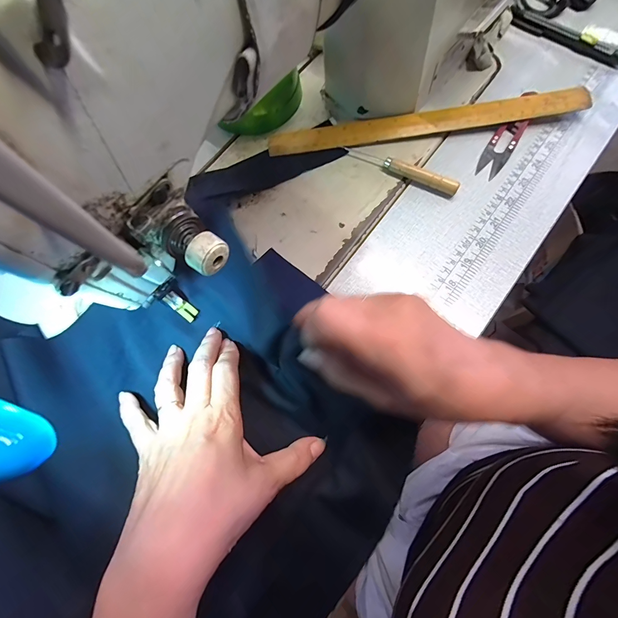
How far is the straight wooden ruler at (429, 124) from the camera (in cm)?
30.9
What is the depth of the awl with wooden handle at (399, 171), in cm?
29.9
